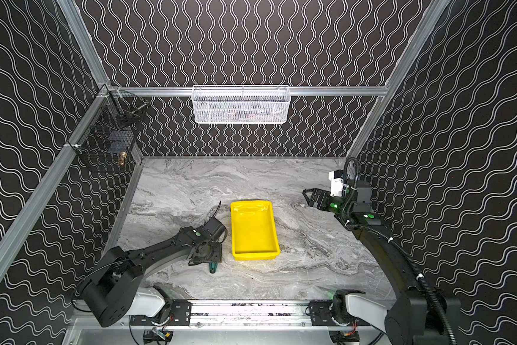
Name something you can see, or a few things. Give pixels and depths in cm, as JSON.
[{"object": "yellow plastic bin", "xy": [254, 231], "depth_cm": 93.5}, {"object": "aluminium base rail", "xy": [204, 314], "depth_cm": 76.7}]
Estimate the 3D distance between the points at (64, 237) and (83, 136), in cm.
33.7
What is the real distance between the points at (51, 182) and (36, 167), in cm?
5.5
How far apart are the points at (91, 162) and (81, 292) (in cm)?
56.5
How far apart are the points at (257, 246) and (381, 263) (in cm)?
46.9
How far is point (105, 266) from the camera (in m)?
0.424
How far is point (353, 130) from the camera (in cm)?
113.3
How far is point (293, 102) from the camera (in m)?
1.030
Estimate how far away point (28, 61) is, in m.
0.585
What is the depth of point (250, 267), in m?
0.860
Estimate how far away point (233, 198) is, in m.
1.068
